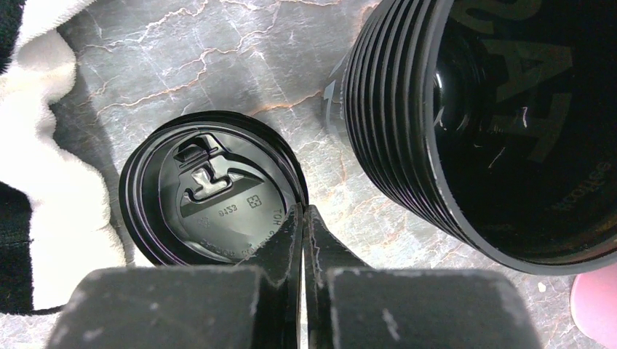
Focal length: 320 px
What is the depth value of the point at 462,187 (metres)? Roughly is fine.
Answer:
0.13 m.
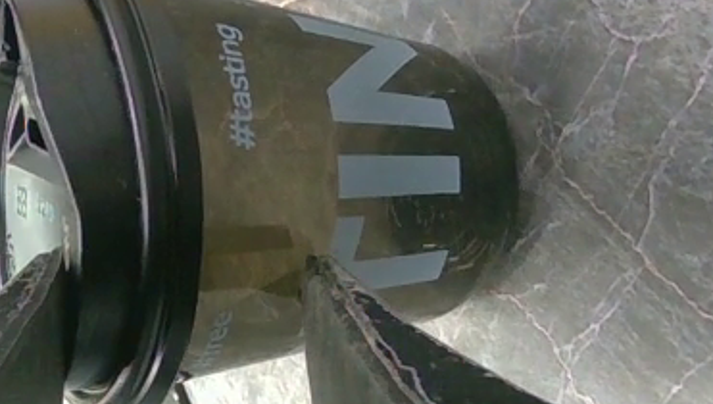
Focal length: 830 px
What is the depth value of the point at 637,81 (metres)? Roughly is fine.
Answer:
0.17 m.
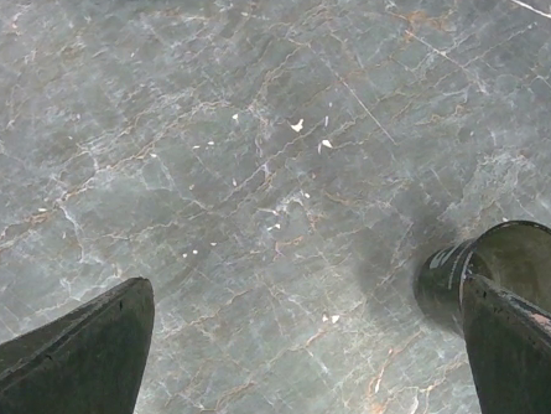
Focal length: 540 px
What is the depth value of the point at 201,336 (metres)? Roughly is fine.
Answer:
0.37 m.
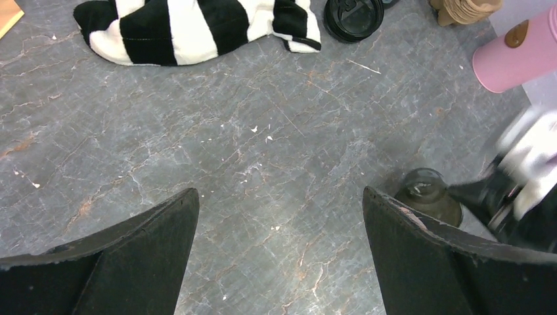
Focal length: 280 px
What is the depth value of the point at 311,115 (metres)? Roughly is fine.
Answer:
0.44 m.
